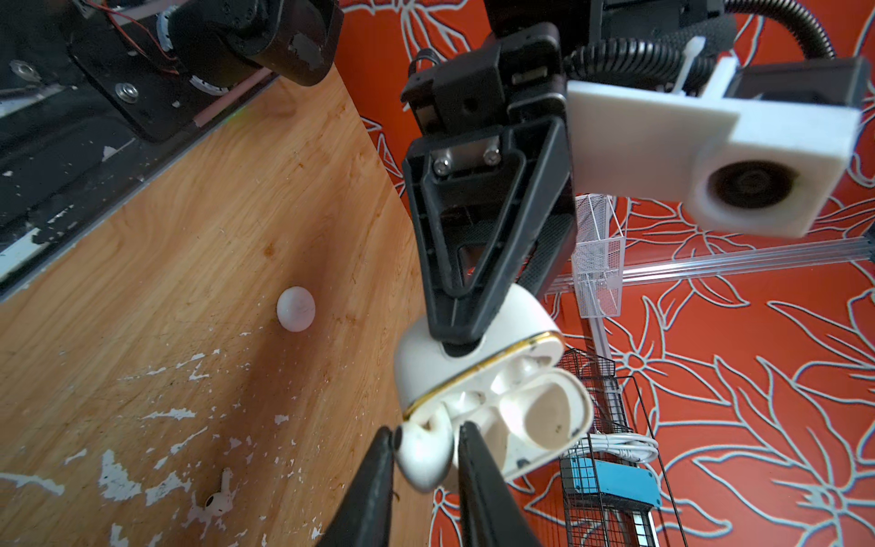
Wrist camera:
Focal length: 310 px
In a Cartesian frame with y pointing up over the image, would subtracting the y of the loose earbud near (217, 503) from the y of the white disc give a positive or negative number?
positive
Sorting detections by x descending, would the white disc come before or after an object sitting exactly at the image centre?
after
